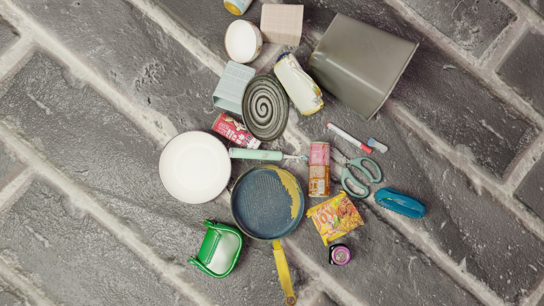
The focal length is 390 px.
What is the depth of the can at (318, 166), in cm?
104.3
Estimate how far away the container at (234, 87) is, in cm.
103.7
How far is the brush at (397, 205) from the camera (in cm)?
104.3
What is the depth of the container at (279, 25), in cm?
106.9
